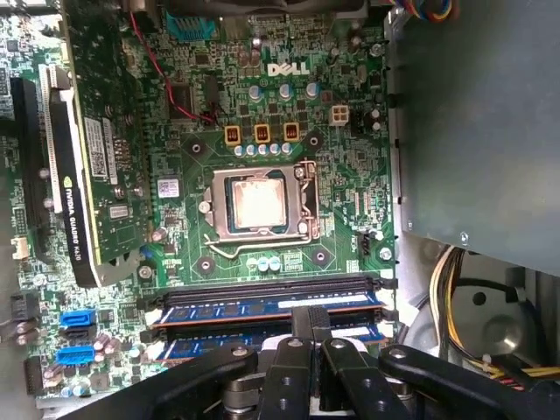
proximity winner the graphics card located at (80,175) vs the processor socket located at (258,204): the graphics card
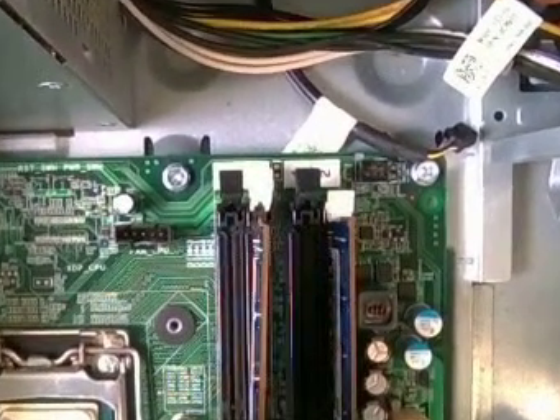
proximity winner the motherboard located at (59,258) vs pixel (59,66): pixel (59,66)
